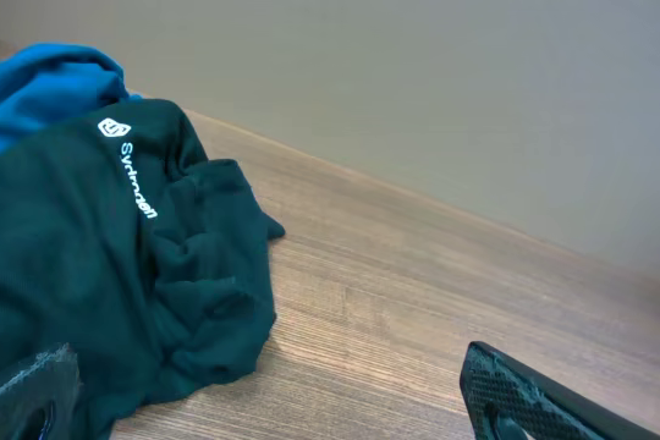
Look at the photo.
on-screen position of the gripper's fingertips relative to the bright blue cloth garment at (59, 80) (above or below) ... below
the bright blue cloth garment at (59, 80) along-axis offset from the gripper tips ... 0.264 m
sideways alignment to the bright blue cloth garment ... left 0.173 m
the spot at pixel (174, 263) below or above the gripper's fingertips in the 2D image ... above
